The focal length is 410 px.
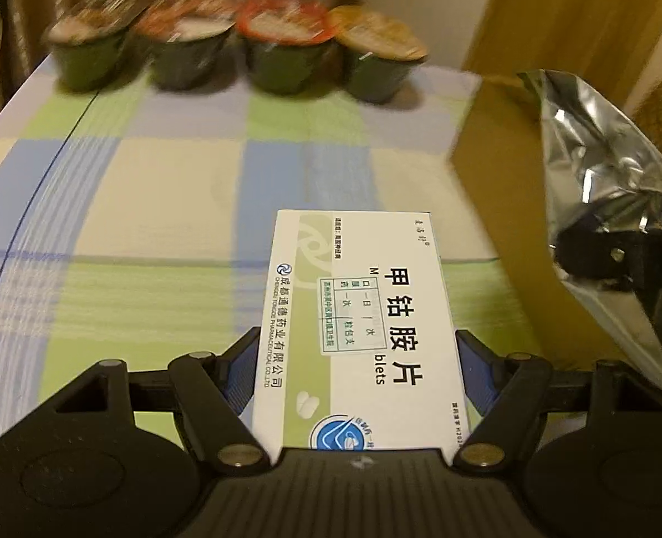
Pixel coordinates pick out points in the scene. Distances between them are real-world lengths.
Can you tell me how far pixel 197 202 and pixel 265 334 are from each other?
266mm

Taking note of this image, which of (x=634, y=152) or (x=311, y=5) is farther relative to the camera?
(x=311, y=5)

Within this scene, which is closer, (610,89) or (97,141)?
(97,141)

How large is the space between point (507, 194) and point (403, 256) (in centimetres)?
26.0

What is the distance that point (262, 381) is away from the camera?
0.426 ft

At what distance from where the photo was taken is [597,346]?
10.20 inches

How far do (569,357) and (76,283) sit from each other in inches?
15.93

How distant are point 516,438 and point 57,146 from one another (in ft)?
1.629

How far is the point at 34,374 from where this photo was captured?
0.778 ft

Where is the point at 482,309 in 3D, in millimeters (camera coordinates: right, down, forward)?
(135, 37, 352)

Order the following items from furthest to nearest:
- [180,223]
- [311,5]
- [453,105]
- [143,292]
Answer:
[453,105], [311,5], [180,223], [143,292]

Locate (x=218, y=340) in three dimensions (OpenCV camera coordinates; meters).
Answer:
(-0.082, 0.053, 0.291)

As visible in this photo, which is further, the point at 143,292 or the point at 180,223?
the point at 180,223

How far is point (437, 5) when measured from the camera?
77.6 centimetres

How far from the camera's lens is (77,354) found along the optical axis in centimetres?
25.7

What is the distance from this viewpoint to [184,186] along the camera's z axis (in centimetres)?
38.1

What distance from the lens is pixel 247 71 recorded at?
1.797 ft

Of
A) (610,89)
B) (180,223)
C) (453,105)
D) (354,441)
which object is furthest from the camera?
(610,89)

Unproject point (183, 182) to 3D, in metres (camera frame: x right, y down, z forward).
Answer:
(-0.146, -0.082, 0.384)

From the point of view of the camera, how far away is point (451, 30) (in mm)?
734

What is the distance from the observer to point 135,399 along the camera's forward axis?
89 millimetres

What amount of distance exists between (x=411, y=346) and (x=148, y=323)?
0.725 feet

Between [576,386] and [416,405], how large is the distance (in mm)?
53
